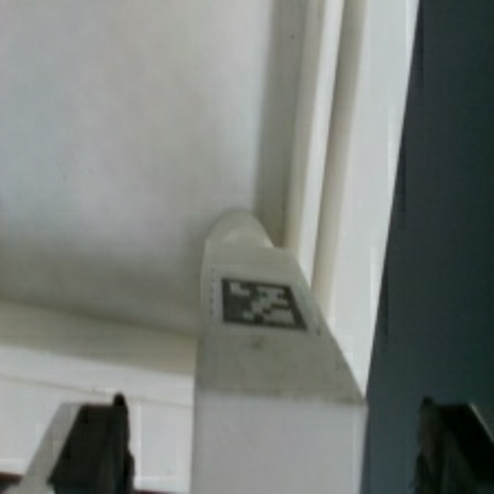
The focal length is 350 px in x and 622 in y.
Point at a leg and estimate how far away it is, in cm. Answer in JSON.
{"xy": [261, 309], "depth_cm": 8.7}
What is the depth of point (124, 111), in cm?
14.2
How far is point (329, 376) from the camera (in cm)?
6.9
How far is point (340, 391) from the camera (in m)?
0.067
